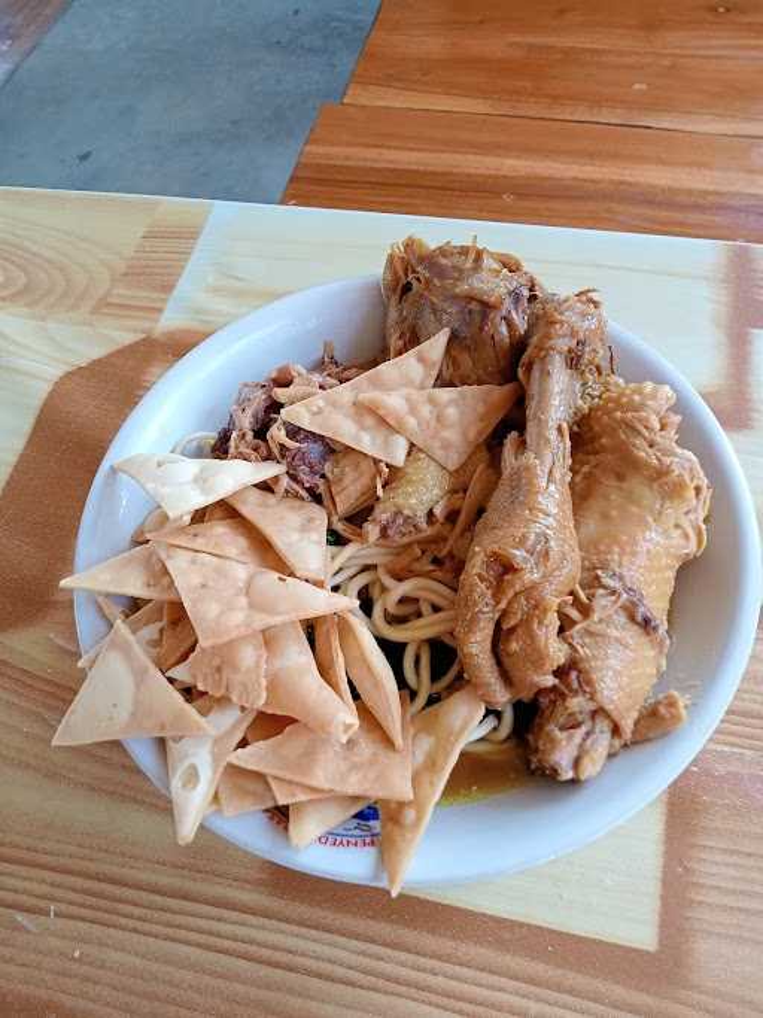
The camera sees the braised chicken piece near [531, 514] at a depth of 40.8 cm.
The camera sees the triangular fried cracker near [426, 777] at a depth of 39.4 cm.
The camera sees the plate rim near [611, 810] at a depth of 37.9 cm.
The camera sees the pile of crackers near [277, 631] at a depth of 40.5 cm.
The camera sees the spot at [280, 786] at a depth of 38.5 cm.
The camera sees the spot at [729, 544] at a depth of 41.9 cm.
